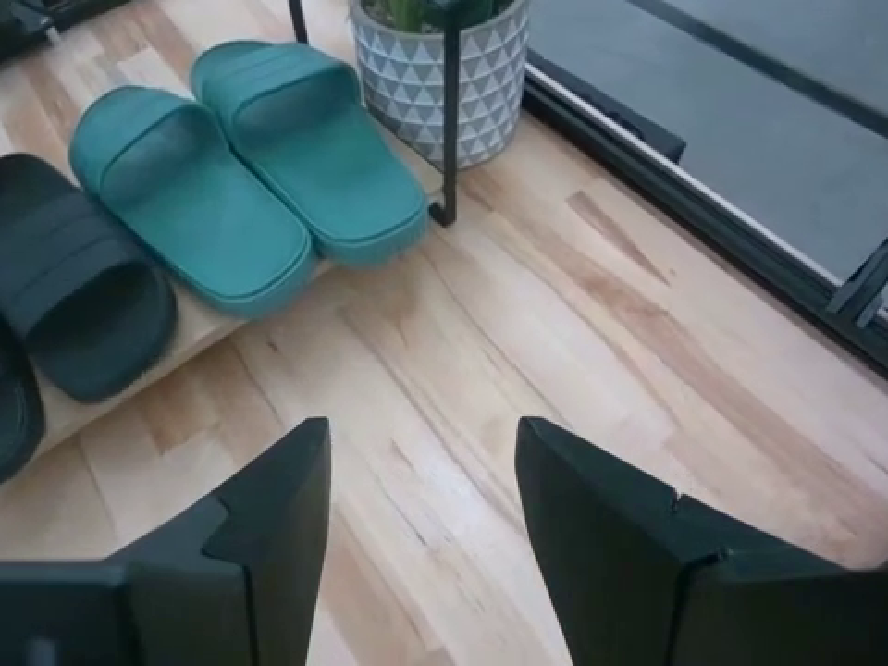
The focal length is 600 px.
Q1. How far off is the black slide located at (80,293) from the hand's fingertips? Reply in plain English.
A1. Looks like 12.7 inches.

Q2. By how much should the gripper move forward to bring its tips level with the teal slide located at (282,93)? Reply in plain English.
A2. 14.0 inches forward.

Q3. Is the teal slide located at (282,93) to your left, gripper-wise? (Y/N)
A3. Y.

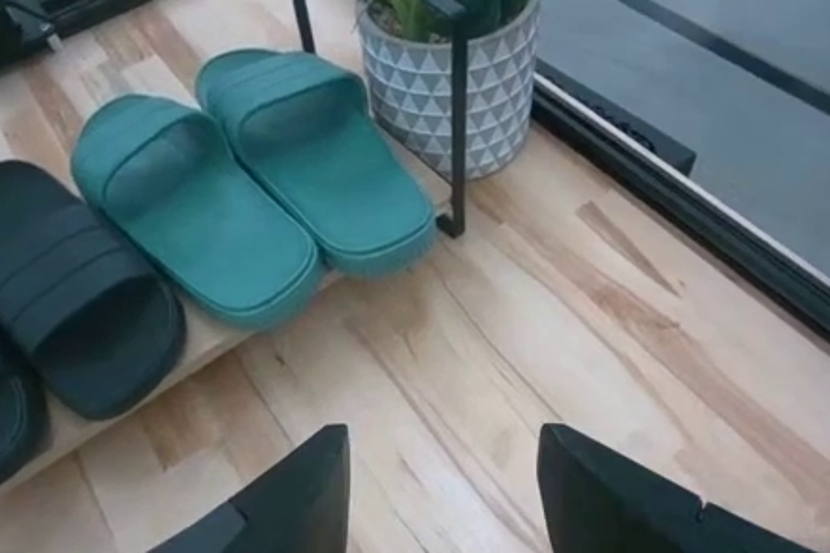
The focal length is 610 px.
Q4. How far off is the black slide located at (74,292) from the hand's fingertips? Reply in plain English.
A4. Looks like 12.6 inches.

Q5. By how much should the gripper move forward to bring its tips level with the teal slide located at (283,100)? Reply in plain English.
A5. 13.9 inches forward.

Q6. Is the teal slide located at (283,100) to your left, gripper-wise? (Y/N)
A6. Y.

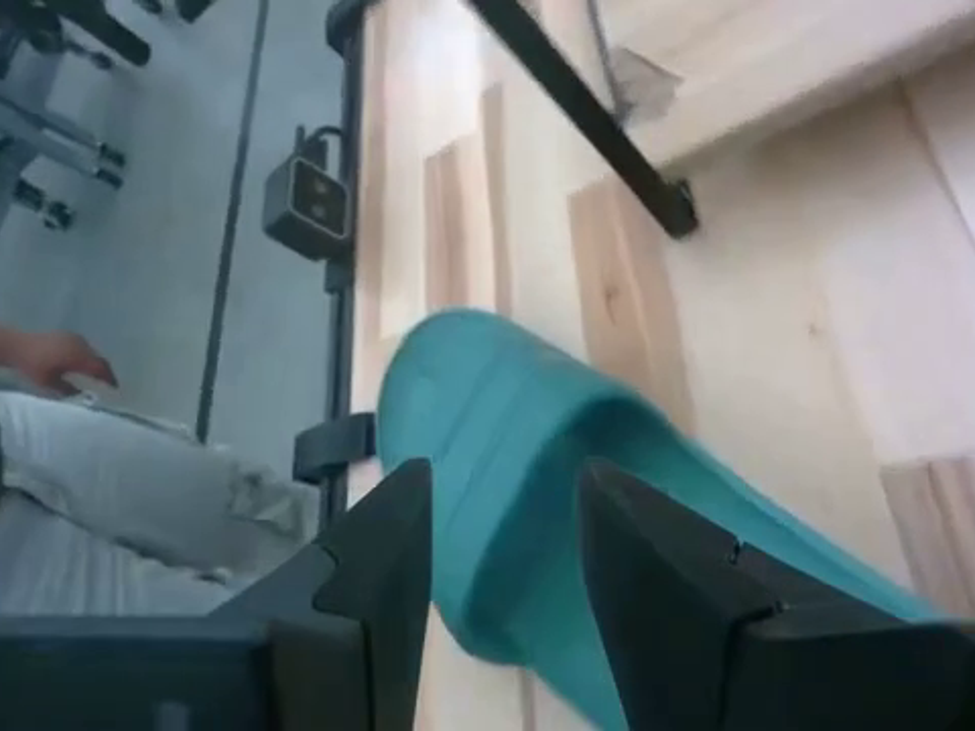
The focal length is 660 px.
Q7. How far off is the teal slide from the hand's fingertips? Reply in plain English.
A7. Looks like 4.7 inches.

